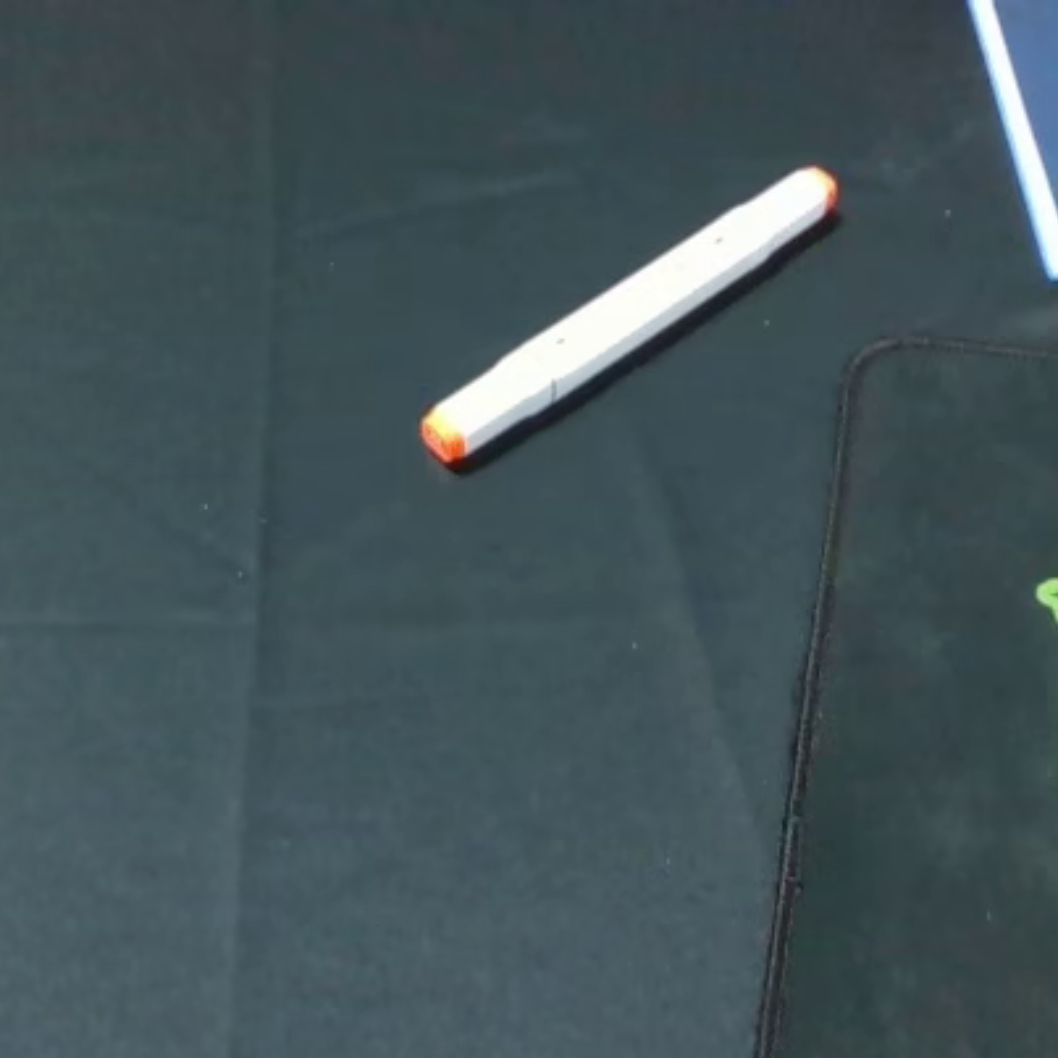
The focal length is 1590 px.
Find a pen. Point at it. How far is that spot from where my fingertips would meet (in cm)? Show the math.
Where the fingertips would meet: pixel (518, 1027), depth: about 12.4 cm
Pen: pixel (631, 313), depth: about 44.8 cm
Ahead = object depth - fingertip depth = 44.8 - 12.4 = 32.4 cm
Right of the fingertips: about 4.1 cm
Down from the fingertips: about -12.2 cm
Total distance = sqrt(ahead^2 + right^2 + down^2) = sqrt(32.4^2 + 4.1^2 + (-12.2)^2) = 34.9 cm
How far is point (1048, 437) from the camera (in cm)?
43.7
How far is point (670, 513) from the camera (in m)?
0.42
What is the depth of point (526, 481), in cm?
43.2
